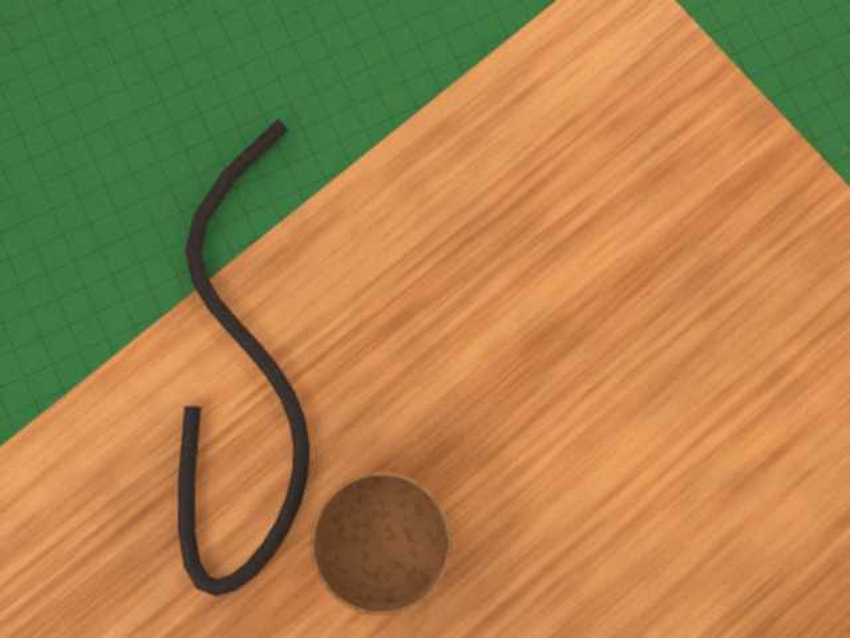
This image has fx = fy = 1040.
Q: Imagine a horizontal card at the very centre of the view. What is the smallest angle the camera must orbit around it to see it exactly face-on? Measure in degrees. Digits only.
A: 9
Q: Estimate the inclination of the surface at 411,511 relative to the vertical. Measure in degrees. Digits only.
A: 90
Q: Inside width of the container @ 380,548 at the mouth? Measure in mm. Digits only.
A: 51
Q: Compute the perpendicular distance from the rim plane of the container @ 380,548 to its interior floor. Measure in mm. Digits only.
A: 22
